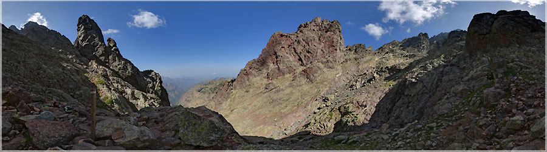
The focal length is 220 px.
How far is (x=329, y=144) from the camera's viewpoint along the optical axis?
50.9 feet

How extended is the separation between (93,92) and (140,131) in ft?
7.81

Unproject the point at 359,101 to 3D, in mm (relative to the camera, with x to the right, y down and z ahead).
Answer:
(11673, 3506, 30062)

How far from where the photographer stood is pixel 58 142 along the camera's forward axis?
26.0 feet

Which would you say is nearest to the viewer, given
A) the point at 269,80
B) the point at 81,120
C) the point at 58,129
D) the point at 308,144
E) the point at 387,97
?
the point at 58,129

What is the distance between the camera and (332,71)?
58594mm

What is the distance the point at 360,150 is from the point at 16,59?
2233 centimetres

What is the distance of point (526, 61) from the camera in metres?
13.9

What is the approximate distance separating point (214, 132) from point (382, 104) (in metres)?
20.6

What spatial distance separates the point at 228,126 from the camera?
13.5 m

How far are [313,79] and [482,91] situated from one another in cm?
4386

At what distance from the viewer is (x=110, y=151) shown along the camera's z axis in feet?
27.1

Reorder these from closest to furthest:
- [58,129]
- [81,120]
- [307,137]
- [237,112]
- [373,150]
1. [58,129]
2. [81,120]
3. [373,150]
4. [307,137]
5. [237,112]

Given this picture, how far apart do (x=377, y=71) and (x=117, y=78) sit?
4364 cm

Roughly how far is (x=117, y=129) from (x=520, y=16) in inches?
1108

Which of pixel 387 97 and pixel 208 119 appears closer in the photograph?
pixel 208 119

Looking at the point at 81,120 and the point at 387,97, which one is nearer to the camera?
the point at 81,120

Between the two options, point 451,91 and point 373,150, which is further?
point 451,91

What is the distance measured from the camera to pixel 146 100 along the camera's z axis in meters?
26.5

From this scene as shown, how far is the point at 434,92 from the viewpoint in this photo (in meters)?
18.9

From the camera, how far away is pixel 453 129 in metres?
11.2

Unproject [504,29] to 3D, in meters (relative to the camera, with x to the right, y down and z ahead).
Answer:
(17.82, -3.59, 17.11)

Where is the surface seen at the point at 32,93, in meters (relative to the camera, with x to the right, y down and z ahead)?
(-11.57, 0.86, 10.63)
